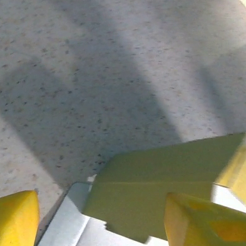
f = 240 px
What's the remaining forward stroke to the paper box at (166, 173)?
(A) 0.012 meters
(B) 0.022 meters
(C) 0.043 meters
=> C
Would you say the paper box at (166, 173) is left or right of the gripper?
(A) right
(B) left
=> A
